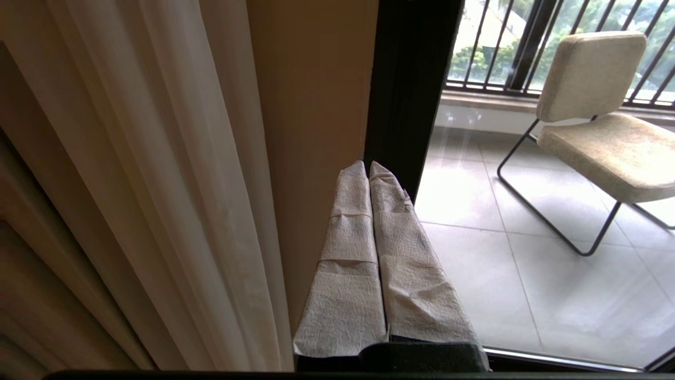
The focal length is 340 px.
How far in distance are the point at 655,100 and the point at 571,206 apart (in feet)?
3.06

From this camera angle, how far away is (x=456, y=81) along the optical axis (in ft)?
6.53

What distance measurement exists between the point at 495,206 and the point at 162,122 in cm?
166.8

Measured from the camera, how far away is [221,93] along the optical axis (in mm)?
371

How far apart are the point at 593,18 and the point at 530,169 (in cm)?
80.3

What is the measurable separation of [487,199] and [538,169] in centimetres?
43.0

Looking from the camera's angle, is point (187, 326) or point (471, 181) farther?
point (471, 181)

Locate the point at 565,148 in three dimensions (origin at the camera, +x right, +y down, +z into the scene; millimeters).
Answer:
(971, -234, 1486)

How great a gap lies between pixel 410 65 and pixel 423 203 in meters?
1.21

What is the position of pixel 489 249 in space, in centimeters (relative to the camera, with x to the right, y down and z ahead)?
(65.0, 20.7, 151.0)

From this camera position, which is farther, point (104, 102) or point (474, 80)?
point (474, 80)

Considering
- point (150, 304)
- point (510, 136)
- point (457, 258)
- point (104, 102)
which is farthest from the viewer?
point (510, 136)

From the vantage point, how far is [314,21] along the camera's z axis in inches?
15.04

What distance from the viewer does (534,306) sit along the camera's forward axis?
1.32 m

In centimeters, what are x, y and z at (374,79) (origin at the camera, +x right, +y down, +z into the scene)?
(4.8, -17.6, 49.3)

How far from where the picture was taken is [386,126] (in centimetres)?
55.7

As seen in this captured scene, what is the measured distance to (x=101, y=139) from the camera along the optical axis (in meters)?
0.36

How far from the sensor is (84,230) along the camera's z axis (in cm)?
44.0

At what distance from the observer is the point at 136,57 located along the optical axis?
1.015 feet

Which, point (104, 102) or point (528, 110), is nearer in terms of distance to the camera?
point (104, 102)

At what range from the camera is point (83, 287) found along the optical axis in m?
0.49

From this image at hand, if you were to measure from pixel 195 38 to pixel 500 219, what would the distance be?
1.62m

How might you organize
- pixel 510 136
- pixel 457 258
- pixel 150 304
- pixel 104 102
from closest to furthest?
pixel 104 102
pixel 150 304
pixel 457 258
pixel 510 136
